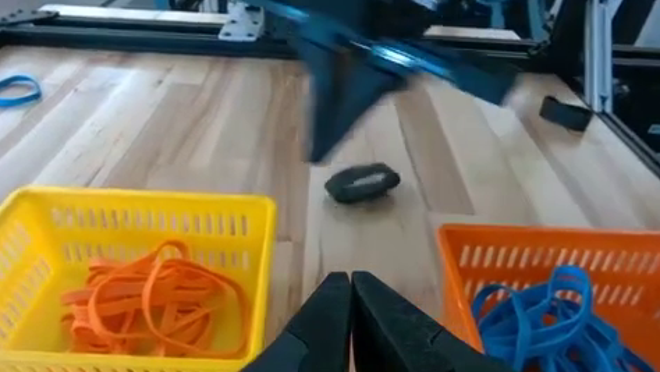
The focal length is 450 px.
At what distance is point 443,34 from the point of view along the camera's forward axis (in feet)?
2.177

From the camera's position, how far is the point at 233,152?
1.333 ft

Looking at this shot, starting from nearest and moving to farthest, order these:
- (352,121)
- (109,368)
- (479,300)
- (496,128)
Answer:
1. (109,368)
2. (479,300)
3. (352,121)
4. (496,128)

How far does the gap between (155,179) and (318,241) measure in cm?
15.0

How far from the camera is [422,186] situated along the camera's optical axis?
1.259 feet

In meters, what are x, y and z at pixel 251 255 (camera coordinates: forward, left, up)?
(0.274, 0.049, -0.043)

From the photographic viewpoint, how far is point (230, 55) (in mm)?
593

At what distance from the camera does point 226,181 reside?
36.9 cm

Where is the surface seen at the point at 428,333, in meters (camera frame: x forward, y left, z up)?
(0.071, -0.016, -0.024)

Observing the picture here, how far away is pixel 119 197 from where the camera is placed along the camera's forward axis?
0.835 ft

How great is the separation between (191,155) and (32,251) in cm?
16.8

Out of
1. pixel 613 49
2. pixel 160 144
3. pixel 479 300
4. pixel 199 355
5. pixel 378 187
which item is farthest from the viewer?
pixel 613 49

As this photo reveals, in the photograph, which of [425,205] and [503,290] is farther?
[425,205]

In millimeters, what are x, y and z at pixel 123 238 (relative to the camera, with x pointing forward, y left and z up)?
(267, 126, -32)

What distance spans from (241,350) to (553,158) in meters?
0.344

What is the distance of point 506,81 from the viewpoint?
0.766 ft

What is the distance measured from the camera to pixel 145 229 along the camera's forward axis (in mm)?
264

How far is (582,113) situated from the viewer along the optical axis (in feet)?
1.562

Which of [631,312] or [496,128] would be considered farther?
[496,128]

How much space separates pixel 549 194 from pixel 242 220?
266 millimetres

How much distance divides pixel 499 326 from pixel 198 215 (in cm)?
17.5

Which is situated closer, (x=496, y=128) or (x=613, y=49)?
(x=496, y=128)

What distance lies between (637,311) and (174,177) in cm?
34.0
